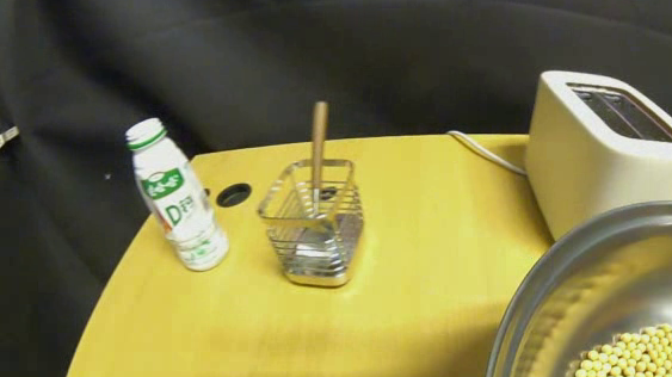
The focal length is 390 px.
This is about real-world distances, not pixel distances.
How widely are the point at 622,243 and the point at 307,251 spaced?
286 millimetres

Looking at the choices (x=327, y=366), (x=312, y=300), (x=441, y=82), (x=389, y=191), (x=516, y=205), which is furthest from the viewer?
(x=441, y=82)

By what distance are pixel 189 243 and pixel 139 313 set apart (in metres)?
0.116

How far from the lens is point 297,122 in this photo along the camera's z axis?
0.764m

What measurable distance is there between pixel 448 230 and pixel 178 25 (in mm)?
625

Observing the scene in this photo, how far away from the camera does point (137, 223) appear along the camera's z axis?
82.0cm

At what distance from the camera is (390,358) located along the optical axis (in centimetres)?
31.2

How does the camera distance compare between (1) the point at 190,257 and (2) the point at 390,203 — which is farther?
(2) the point at 390,203

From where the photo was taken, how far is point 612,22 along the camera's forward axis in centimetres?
53.8

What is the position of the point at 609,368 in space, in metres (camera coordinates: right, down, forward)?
(0.138, 0.104, 0.143)

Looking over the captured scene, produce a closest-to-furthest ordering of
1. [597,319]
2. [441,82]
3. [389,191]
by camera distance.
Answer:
[597,319] < [389,191] < [441,82]

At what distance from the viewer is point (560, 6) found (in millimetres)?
548

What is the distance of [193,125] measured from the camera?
74.3 cm

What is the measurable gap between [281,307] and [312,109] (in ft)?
1.580

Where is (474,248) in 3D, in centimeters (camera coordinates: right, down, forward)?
(15.4, 7.5, 40.9)

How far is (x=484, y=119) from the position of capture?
735 mm

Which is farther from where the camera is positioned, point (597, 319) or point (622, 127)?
point (622, 127)

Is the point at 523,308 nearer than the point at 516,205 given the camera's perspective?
Yes

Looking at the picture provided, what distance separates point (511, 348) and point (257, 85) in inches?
27.45

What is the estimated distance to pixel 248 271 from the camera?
17.06 inches

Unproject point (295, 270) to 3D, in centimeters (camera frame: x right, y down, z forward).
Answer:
(-4.4, 9.3, 39.3)

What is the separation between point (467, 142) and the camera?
604 mm

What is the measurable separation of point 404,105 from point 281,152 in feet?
0.836
